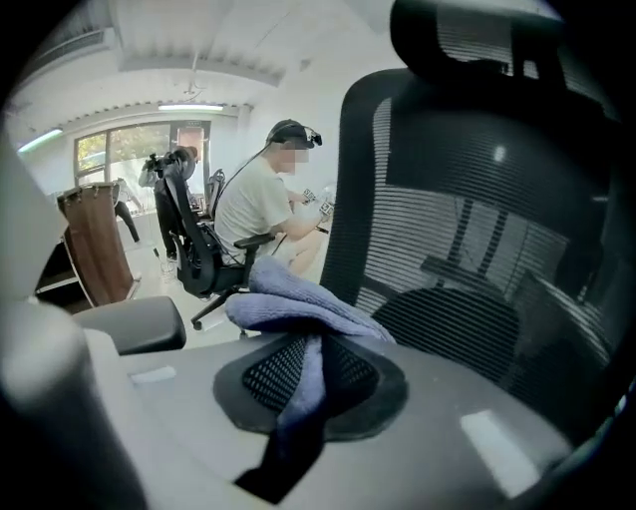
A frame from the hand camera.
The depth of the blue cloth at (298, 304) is 0.09 m.
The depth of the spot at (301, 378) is 0.09 m.
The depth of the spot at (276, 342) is 0.08 m.
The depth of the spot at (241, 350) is 0.06 m.
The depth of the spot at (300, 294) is 0.09 m.
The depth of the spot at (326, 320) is 0.09 m.
